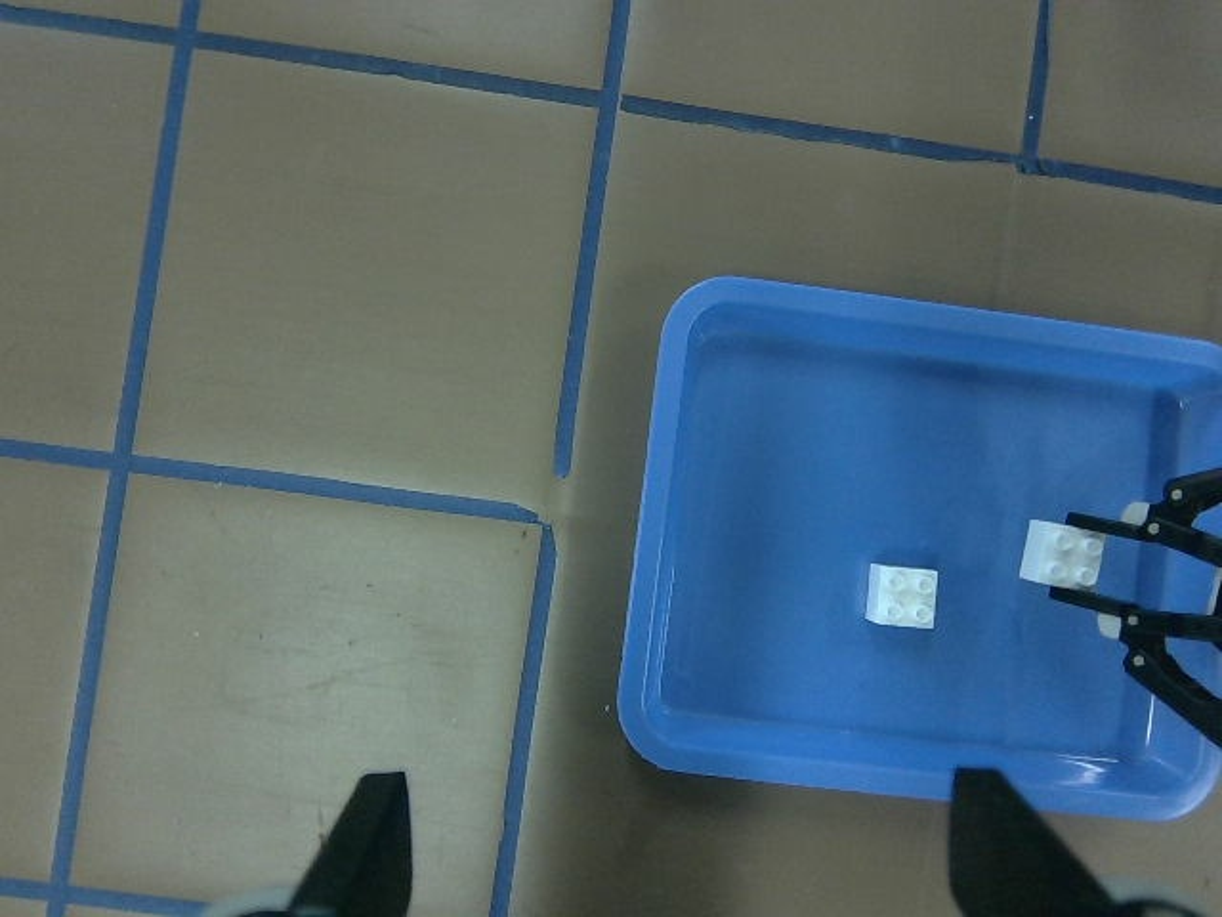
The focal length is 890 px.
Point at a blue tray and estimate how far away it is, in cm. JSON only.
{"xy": [837, 434], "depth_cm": 49.6}
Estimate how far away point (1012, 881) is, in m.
0.12
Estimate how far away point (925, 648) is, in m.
0.49
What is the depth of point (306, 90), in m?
0.47
